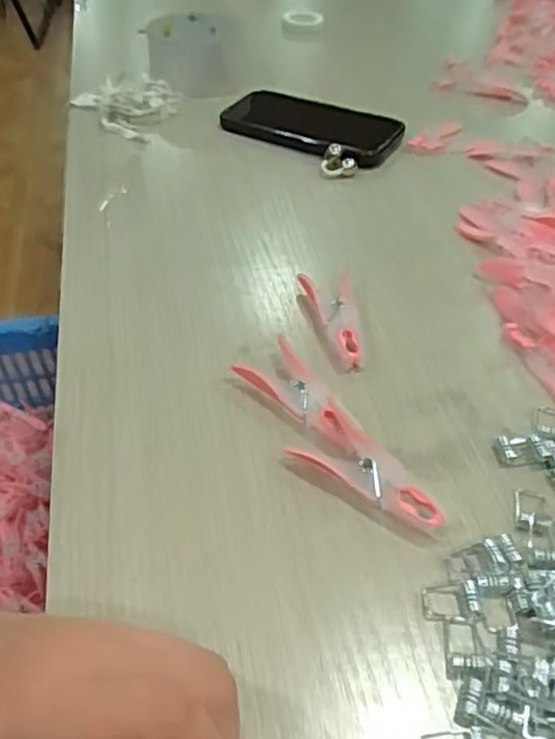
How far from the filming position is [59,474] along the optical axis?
11.95 inches

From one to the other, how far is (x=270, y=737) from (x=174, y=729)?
0.074m

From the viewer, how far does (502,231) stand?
0.439 meters

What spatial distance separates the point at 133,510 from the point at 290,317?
0.491 feet

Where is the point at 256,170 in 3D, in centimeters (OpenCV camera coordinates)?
(-1.5, -15.2, 49.7)

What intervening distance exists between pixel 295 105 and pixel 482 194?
0.178m

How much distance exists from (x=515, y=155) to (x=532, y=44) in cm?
26.8

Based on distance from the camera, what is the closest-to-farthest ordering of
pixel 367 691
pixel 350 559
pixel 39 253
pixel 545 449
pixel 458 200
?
pixel 367 691 → pixel 350 559 → pixel 545 449 → pixel 458 200 → pixel 39 253

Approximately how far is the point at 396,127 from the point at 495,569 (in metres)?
0.394

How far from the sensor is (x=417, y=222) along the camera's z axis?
465mm

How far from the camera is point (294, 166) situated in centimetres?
50.8

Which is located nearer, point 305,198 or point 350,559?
point 350,559

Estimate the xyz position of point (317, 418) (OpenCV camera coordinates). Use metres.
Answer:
(0.020, 0.024, 0.315)

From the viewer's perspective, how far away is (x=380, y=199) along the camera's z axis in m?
0.488

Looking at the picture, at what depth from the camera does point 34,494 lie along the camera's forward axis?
0.782 metres

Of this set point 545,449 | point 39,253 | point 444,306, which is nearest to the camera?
point 545,449

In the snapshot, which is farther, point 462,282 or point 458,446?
point 462,282

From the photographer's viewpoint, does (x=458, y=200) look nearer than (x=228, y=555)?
No

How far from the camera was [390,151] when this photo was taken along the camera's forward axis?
1.715 ft

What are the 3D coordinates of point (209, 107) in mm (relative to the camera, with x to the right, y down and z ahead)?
(-58, -224, 559)

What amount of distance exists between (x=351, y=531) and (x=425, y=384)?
0.103 metres

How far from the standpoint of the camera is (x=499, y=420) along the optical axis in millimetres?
330

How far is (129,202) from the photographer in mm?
468
